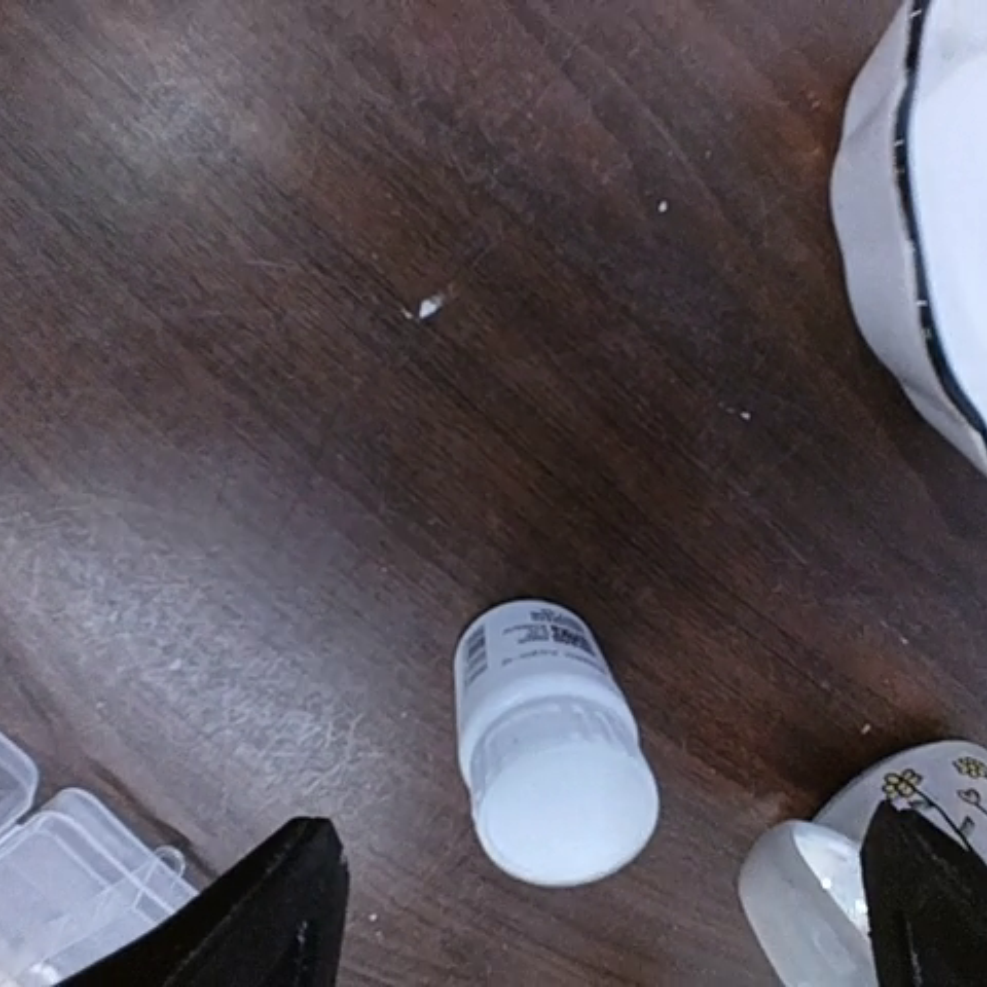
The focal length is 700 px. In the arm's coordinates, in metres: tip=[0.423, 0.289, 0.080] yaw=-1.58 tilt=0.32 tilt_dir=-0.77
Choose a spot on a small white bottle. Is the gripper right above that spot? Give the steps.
Small white bottle: at (558, 776)
Going straight down, the gripper lands at: (593, 830)
Gap right in the picture ≈ -0.005 m
Gap up in the picture ≈ 0.011 m
Picture right, in the arm's axes = (cos(yaw), sin(yaw)) = (cos(-1.58), sin(-1.58)) = (-0.009, -1.000)
Picture up, in the arm's axes = (-sin(yaw), cos(yaw)) = (1.000, -0.009)
Move = gap right × picture right + gap up × picture up = -0.005 × (-0.009, -1.000) + 0.011 × (1.000, -0.009) = (0.011, 0.005) m
Goal = tip + move = (0.423, 0.289) + (0.011, 0.005) = (0.434, 0.294) m
Length of the move = √(0.011² + 0.005²) = 0.012 m
Lined up (within 0.02 m)? 0.012 < 0.02, so yes
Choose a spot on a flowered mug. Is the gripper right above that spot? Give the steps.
Flowered mug: at (957, 782)
Going straight down, the gripper lands at: (593, 830)
Gap right in the picture ≈ 0.106 m
Gap up in the picture ≈ -0.039 m (measured in the arm's xy plane; from this camera angle, the point appears above the landing spot)
Picture right, in the arm's axes = (cos(yaw), sin(yaw)) = (cos(-1.58), sin(-1.58)) = (-0.009, -1.000)
Picture up, in the arm's axes = (-sin(yaw), cos(yaw)) = (1.000, -0.009)
Move = gap right × picture right + gap up × picture up = 0.106 × (-0.009, -1.000) + (-0.039) × (1.000, -0.009) = (-0.040, -0.106) m
Goal = tip + move = (0.423, 0.289) + (-0.040, -0.106) = (0.383, 0.183) m
Length of the move = √((-0.040)² + (-0.106)²) = 0.113 m
Lined up (within 0.02 m)? 0.113 ≥ 0.02, so no
